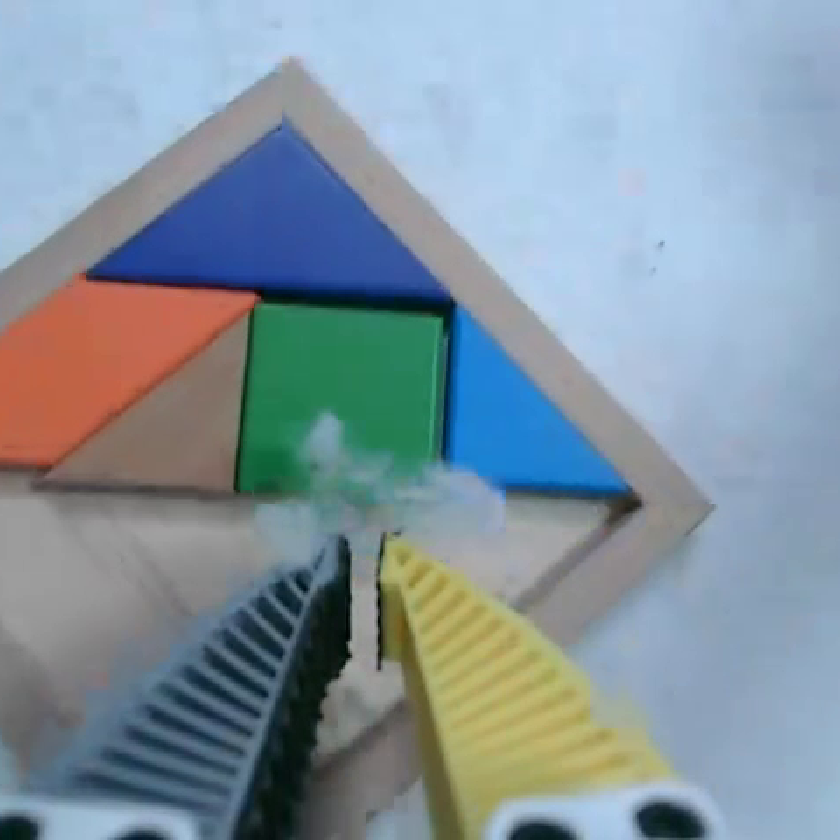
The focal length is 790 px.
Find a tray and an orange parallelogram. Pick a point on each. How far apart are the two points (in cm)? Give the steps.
Tray: pixel (571, 370), depth ~ 15.6 cm
Orange parallelogram: pixel (62, 370), depth ~ 15.0 cm
Difference in the image plane ~ 9.7 cm
Depth difference = 15.6 - 15.0 = 0.6 cm
Total distance = sqrt(difference in the image plane**2 + depth difference**2) = sqrt(9.7**2 + 0.6**2) = 9.7 cm
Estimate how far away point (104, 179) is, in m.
0.155
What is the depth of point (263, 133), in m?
0.157
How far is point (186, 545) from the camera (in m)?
0.150
